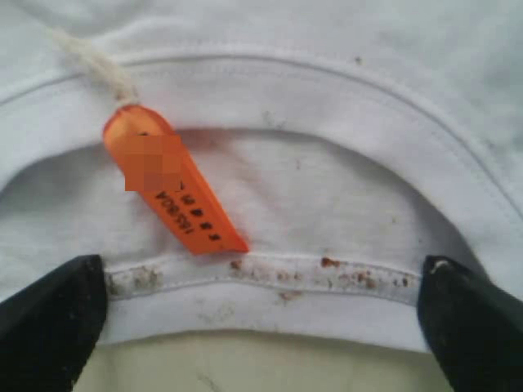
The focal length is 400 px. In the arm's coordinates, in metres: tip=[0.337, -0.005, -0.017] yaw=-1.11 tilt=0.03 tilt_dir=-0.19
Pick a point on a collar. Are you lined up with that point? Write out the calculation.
Collar: pixel (270, 278)
Where the gripper would land: (265, 277)
Gap right in the image ≈ 0.001 m
Gap up in the image ≈ 0.000 m
Image right, in the arm's axes = (cos(yaw), sin(yaw)) = (cos(-1.11), sin(-1.11)) = (0.445, -0.896)
Image up, in the arm's axes = (-sin(yaw), cos(yaw)) = (0.896, 0.445)
Move = gap right · image right + gap up · image up = 0.001 · (0.445, -0.896) + 0.000 · (0.896, 0.445) = (0.000, -0.001) m
Target = tip + move = (0.337, -0.005) + (0.000, -0.001) = (0.337, -0.006) m
Distance to move = √(0.000² + (-0.001)²) = 0.001 m
Lined up (within 0.02 m)? 0.001 < 0.02, so yes
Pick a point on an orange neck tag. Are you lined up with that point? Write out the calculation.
Orange neck tag: pixel (175, 184)
Where the gripper would land: (265, 277)
Gap right in the image ≈ -0.024 m
Gap up in the image ≈ 0.034 m
Image right, in the arm's axes = (cos(yaw), sin(yaw)) = (cos(-1.11), sin(-1.11)) = (0.445, -0.896)
Image up, in the arm's axes = (-sin(yaw), cos(yaw)) = (0.896, 0.445)
Move = gap right · image right + gap up · image up = -0.024 · (0.445, -0.896) + 0.034 · (0.896, 0.445) = (0.020, 0.037) m
Target = tip + move = (0.337, -0.005) + (0.020, 0.037) = (0.357, 0.032) m
Distance to move = √(0.020² + 0.037²) = 0.042 m
Lined up (within 0.02 m)? 0.042 ≥ 0.02, so no
